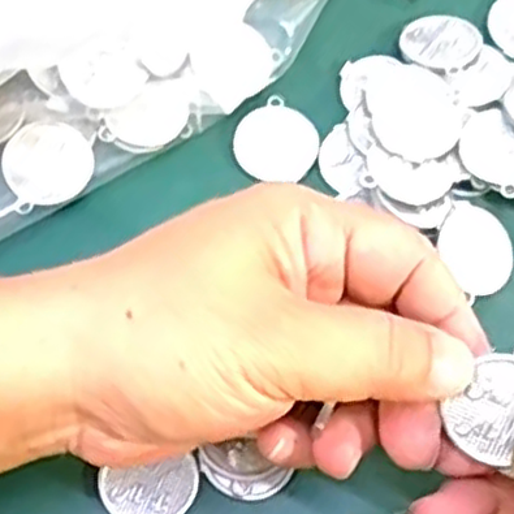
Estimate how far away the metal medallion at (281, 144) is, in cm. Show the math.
Opposite edges: (232, 139), (320, 138)
Real size: about 3.1 cm
Size in the image = sqrt((320 - 232)^2 + (139 - 138)^2) = 88 px
Focal length: about 870 px
Distance = focal length * real size / size in the image = 870 * 3.1 / 88 = 30.6 cm
